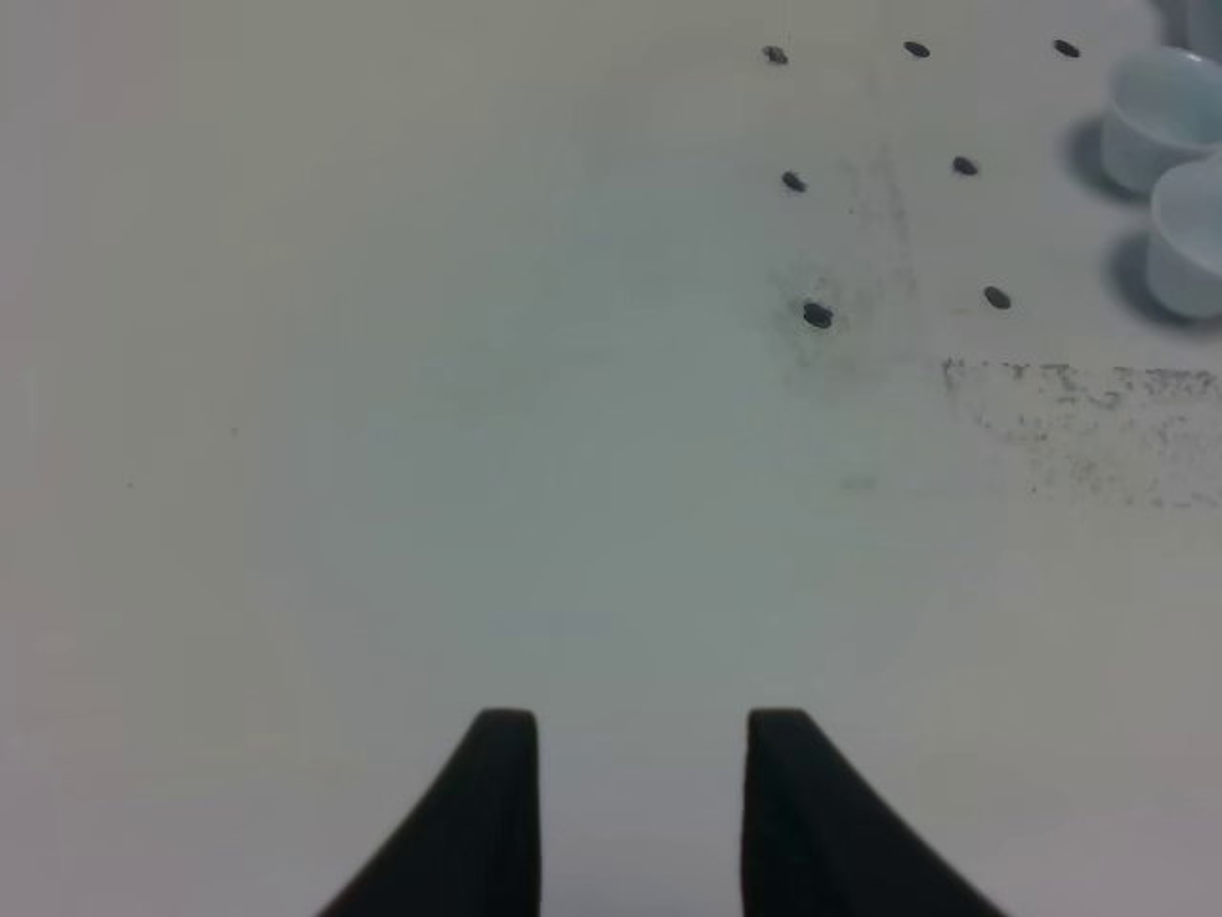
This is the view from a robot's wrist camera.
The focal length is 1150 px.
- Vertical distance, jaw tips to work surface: 8in.
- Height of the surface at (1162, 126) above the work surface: 1in.
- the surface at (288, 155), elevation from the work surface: 0in.
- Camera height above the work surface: 13in.
